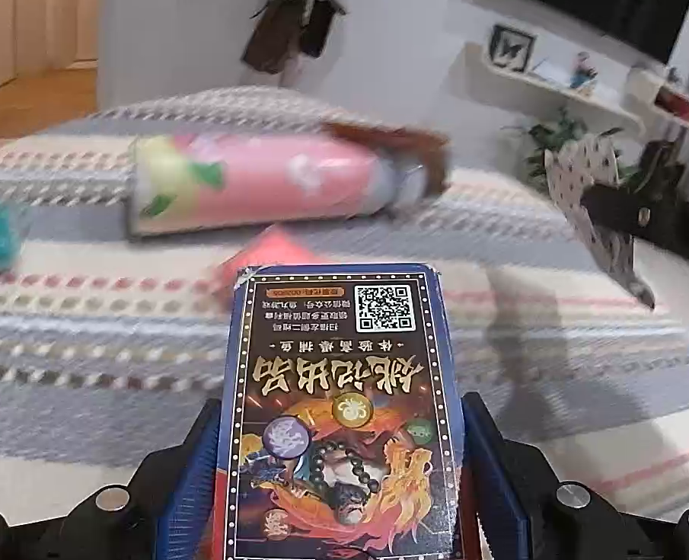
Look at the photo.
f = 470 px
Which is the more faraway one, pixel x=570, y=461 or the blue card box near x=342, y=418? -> pixel x=570, y=461
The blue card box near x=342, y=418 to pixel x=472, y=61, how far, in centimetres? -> 189.5
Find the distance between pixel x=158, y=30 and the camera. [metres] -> 1.418
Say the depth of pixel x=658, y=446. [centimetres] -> 20.7
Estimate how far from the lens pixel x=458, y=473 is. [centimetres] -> 9.5
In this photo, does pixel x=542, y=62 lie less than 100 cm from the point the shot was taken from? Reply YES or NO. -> NO
